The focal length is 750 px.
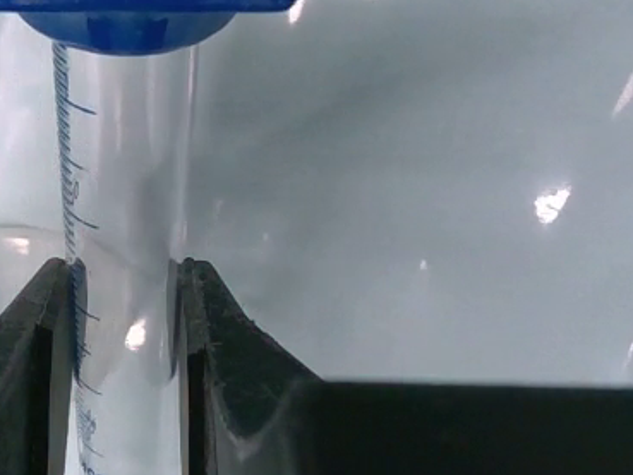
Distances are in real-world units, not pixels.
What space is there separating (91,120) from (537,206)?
0.10 metres

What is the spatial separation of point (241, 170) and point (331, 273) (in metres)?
0.03

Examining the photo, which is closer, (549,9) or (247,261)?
(549,9)

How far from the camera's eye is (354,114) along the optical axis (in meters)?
0.16

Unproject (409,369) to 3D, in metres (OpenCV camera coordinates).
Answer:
(0.021, 0.031, 0.185)

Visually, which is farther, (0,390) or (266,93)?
(266,93)

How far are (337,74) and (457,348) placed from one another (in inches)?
2.71

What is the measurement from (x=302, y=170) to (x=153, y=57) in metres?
0.08

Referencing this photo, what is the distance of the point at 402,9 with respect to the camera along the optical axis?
5.95 inches

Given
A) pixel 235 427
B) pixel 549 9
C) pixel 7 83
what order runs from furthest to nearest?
pixel 7 83 → pixel 549 9 → pixel 235 427

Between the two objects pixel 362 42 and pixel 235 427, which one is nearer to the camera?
pixel 235 427

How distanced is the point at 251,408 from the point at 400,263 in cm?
10.2

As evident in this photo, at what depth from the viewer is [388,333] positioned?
0.597 ft

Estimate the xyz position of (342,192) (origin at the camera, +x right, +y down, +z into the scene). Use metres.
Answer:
(0.005, -0.010, 0.169)

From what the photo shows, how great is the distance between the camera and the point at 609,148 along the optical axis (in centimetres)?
15.6

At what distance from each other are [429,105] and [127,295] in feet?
0.25

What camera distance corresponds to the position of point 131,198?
108 millimetres

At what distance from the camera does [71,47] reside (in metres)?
0.09

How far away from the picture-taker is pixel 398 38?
0.15 m

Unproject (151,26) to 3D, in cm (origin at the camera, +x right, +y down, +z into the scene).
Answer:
(-2.0, -2.6, 8.9)

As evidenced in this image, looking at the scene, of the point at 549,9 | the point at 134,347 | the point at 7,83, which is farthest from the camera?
the point at 7,83

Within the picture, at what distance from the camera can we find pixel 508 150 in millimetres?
159

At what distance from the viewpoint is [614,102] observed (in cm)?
15.2
